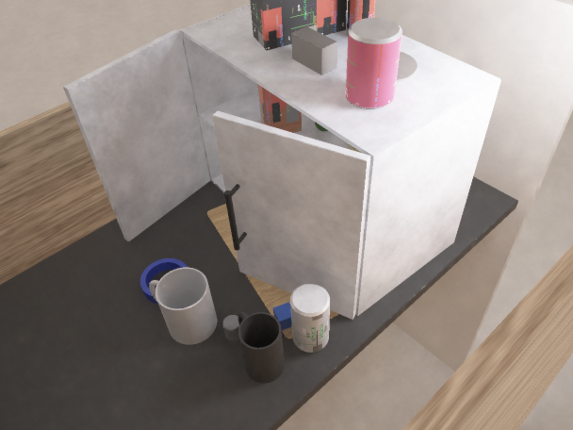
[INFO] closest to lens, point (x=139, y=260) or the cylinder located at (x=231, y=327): cylinder located at (x=231, y=327)
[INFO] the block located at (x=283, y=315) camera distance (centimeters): 92.5
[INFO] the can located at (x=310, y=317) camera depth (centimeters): 82.1
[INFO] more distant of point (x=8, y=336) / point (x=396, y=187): point (x=8, y=336)
